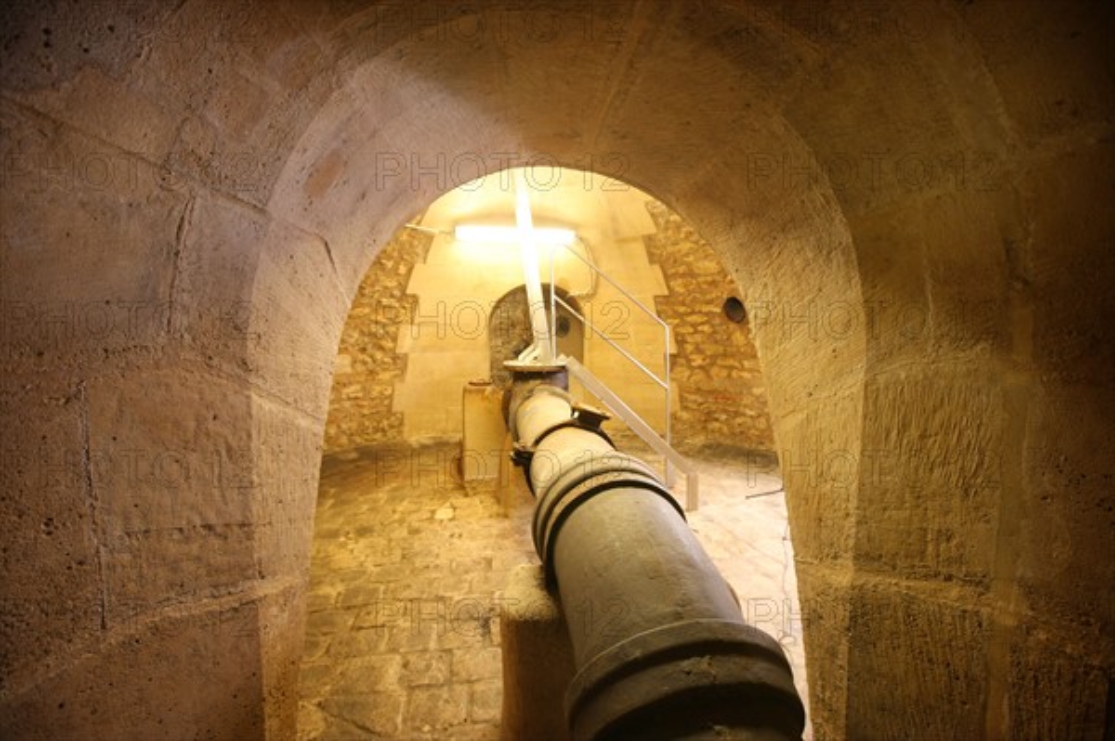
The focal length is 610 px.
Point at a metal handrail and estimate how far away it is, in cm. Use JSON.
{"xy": [614, 344], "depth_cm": 496.9}
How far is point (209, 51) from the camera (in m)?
1.343
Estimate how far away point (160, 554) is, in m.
1.419
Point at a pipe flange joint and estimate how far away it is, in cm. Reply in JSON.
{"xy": [584, 493], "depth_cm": 198.7}
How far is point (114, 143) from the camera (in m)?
1.322
